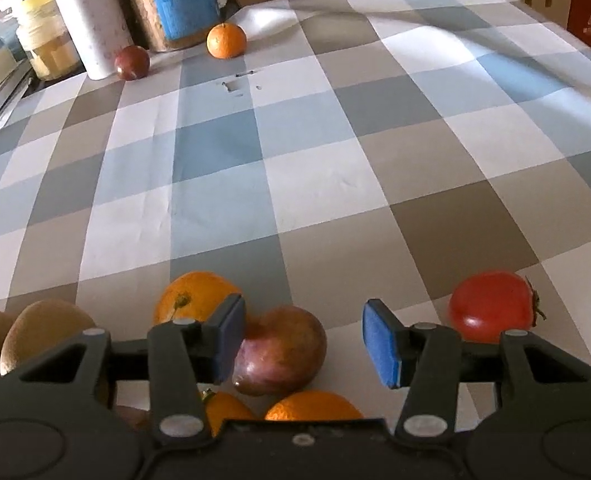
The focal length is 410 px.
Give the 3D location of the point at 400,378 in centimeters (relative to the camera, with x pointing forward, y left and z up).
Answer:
(9.2, -2.4, -3.3)

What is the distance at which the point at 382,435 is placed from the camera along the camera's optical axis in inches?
2.23

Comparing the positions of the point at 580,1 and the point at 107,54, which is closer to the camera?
the point at 107,54

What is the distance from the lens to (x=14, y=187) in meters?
0.303

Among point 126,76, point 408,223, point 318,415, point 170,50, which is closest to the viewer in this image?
point 318,415

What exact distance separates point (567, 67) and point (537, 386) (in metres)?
0.343

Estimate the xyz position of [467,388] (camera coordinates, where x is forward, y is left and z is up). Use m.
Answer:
(0.154, -0.070, -0.062)

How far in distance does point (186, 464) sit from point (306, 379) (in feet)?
0.356

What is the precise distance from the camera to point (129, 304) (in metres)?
0.213

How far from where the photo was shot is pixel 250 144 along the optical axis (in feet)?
0.908

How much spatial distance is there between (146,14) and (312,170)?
274 mm

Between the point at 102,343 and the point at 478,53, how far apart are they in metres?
0.342

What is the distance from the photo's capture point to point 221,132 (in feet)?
0.958

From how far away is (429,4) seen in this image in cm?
38.2

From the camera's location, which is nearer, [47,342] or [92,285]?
[47,342]

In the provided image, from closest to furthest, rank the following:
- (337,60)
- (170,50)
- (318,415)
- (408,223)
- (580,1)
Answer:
(318,415)
(408,223)
(337,60)
(170,50)
(580,1)

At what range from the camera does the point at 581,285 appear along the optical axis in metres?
0.172

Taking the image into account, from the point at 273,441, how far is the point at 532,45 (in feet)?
1.298

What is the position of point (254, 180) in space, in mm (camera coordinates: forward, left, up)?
(255, 25, 36)

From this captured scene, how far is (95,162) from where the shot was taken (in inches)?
11.75

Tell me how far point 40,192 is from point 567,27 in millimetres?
2065

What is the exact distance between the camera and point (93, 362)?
0.073 metres

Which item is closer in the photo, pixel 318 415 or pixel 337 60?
pixel 318 415
